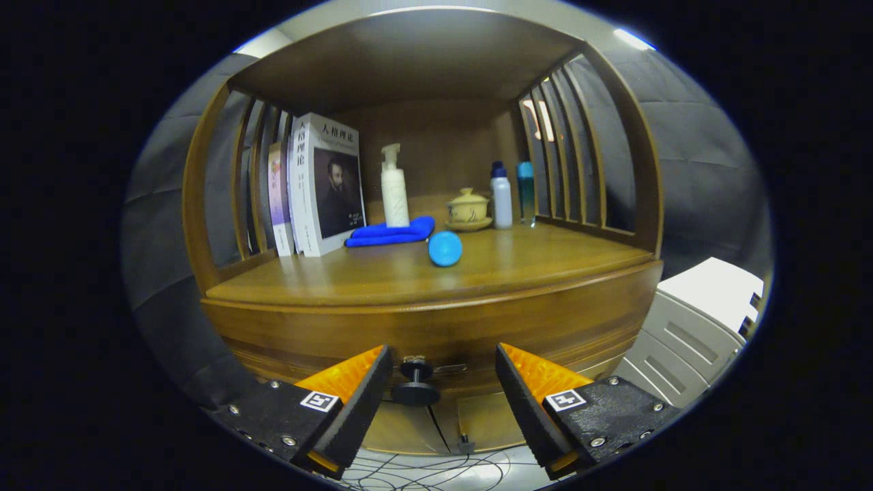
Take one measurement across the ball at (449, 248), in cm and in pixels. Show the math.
True span ≈ 3.1 cm
Edge pixels: (427, 248), (462, 248)
Span in the image = 462 - 427 = 35 px
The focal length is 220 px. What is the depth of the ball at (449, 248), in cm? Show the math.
Distance = focal length × true span / span in the image = 220 × 3.1 / 35 = 19.5 cm
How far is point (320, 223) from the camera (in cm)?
29.8
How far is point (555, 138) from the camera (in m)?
0.305
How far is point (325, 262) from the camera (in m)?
0.261
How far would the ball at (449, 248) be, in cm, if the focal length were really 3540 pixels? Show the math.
Distance = focal length × true span / span in the image = 3540 × 3.1 / 35 = 313.5 cm
